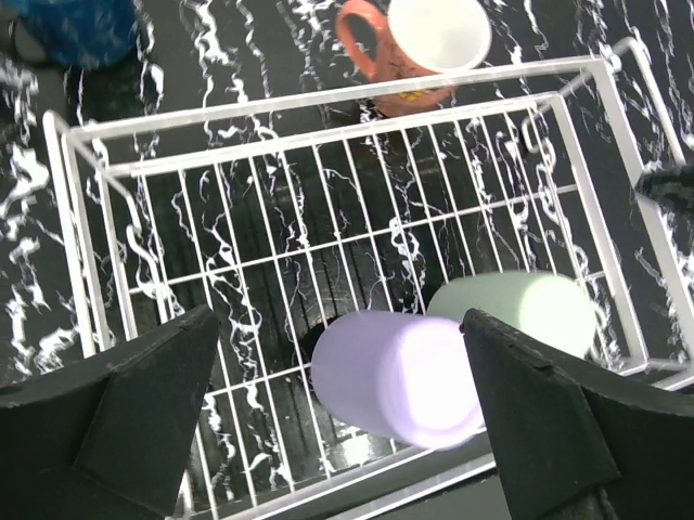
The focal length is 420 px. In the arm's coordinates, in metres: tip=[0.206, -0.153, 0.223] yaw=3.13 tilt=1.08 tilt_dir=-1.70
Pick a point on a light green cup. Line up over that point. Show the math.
Light green cup: at (545, 306)
Where the gripper would land: (288, 335)
Offset right in the image ≈ 0.132 m
Offset up in the image ≈ 0.015 m
Image right, in the arm's axes = (cos(yaw), sin(yaw)) = (cos(3.13), sin(3.13)) = (-1.000, 0.012)
Image up, in the arm's axes = (-sin(yaw), cos(yaw)) = (-0.012, -1.000)
Move = offset right · image right + offset up · image up = 0.132 · (-1.000, 0.012) + 0.015 · (-0.012, -1.000) = (-0.132, -0.013) m
Target = tip + move = (0.206, -0.153) + (-0.132, -0.013) = (0.074, -0.166) m
Length of the move = √((-0.132)² + (-0.013)²) = 0.133 m
Lined up to begin with (within 0.02 m)? 0.133 ≥ 0.02, so no
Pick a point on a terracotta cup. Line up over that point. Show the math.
Terracotta cup: at (432, 37)
Where the gripper would land: (288, 335)
Offset right in the image ≈ 0.099 m
Offset up in the image ≈ 0.242 m
Image right, in the arm's axes = (cos(yaw), sin(yaw)) = (cos(3.13), sin(3.13)) = (-1.000, 0.012)
Image up, in the arm's axes = (-sin(yaw), cos(yaw)) = (-0.012, -1.000)
Move = offset right · image right + offset up · image up = 0.099 · (-1.000, 0.012) + 0.242 · (-0.012, -1.000) = (-0.102, -0.241) m
Target = tip + move = (0.206, -0.153) + (-0.102, -0.241) = (0.104, -0.394) m
Length of the move = √((-0.102)² + (-0.241)²) = 0.262 m
Lined up to begin with (within 0.02 m)? 0.262 ≥ 0.02, so no
